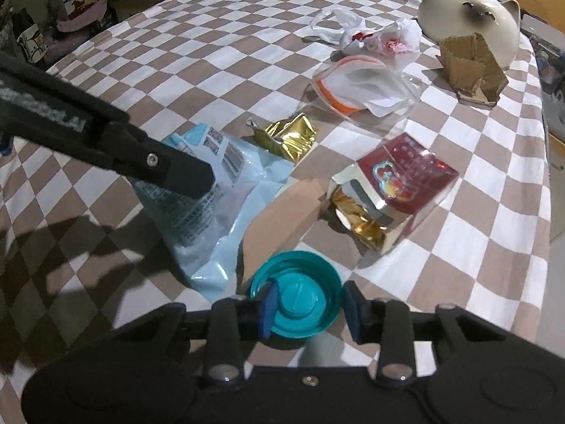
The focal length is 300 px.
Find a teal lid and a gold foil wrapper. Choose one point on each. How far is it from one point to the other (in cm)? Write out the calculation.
Teal lid: pixel (309, 283), depth ≈ 14.8 cm
Gold foil wrapper: pixel (360, 222), depth ≈ 18.3 cm
Gap across the image ≈ 4.3 cm
Depth gap = 18.3 - 14.8 = 3.5 cm
Distance = √(gap across the image² + depth gap²) = √(4.3² + 3.5²) = 5.5 cm
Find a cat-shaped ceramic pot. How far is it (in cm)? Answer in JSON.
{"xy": [453, 8], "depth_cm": 32.4}
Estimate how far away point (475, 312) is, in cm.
16.7
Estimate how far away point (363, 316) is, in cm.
10.0
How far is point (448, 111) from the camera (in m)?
0.28
